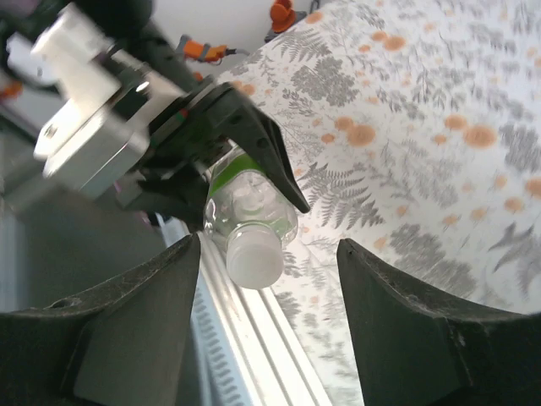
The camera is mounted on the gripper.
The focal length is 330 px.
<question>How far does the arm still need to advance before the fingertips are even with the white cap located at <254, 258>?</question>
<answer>1.1 centimetres</answer>
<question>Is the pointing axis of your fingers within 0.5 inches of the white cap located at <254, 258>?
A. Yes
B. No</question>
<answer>B</answer>
